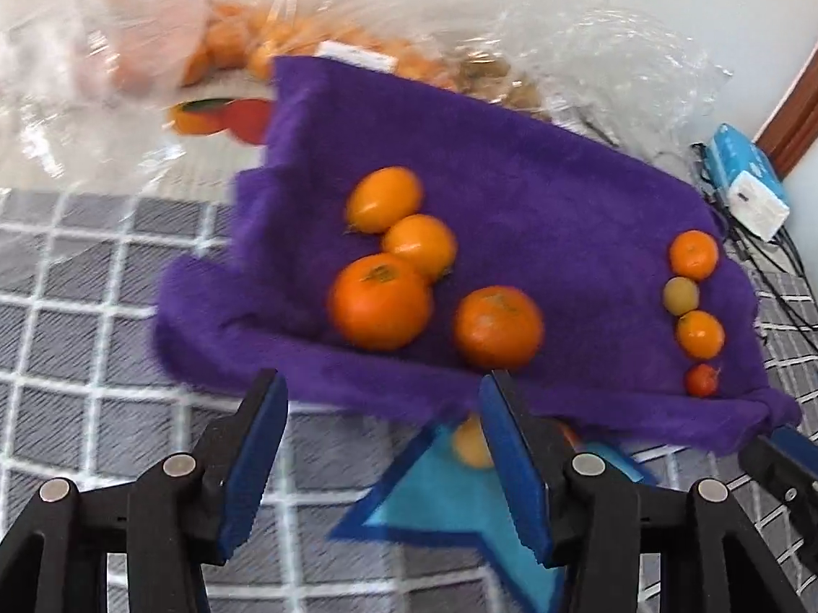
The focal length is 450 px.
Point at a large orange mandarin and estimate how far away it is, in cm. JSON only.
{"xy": [693, 255], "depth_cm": 26.8}
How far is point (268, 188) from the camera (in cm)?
19.5
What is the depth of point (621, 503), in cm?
6.1
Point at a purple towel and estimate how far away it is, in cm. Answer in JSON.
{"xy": [549, 212], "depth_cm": 28.4}
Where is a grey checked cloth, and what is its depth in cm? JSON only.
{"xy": [59, 398], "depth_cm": 14.8}
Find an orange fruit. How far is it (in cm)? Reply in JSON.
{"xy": [380, 307], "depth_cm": 17.6}
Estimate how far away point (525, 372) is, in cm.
20.8
